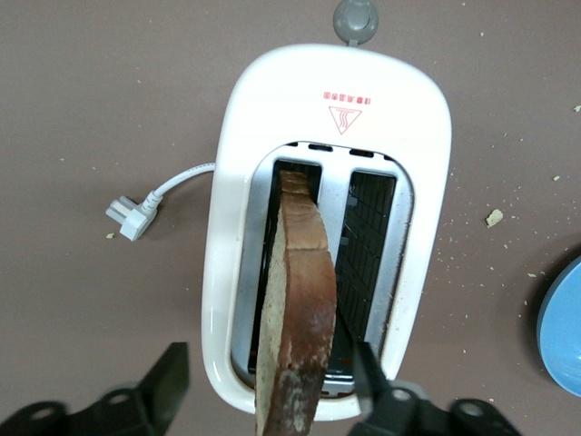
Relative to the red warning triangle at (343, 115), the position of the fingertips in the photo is lower.
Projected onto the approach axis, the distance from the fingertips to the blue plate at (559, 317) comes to 22.3 cm.
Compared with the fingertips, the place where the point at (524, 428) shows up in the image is lower.
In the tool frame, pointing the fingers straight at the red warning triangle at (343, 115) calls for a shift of 3.5 cm right and 11.4 cm up.
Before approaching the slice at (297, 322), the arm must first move 1.2 cm right and 3.1 cm up.
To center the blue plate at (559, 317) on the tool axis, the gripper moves 30.9 cm right and 6.5 cm down.
